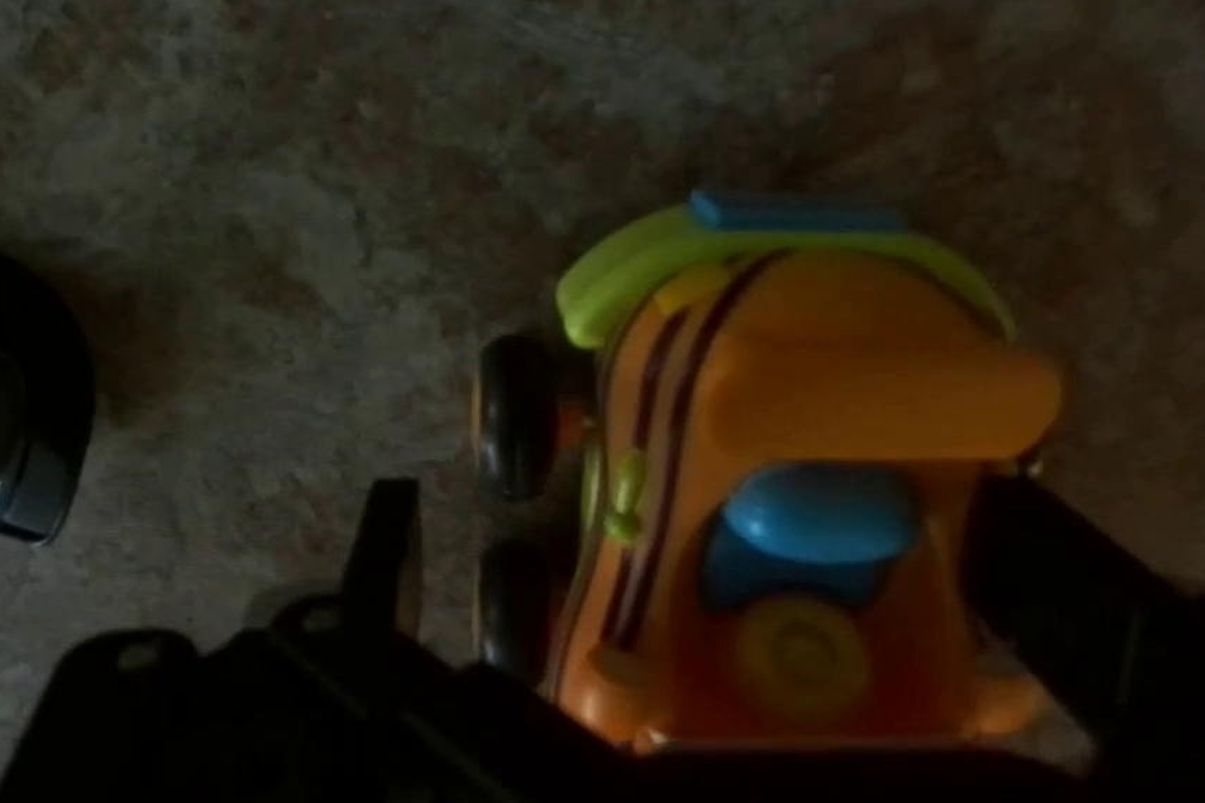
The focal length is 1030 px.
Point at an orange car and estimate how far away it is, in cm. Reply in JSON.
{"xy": [812, 395], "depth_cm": 13.0}
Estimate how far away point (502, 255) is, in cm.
18.3
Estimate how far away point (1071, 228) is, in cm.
18.8
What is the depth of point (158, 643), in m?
0.108
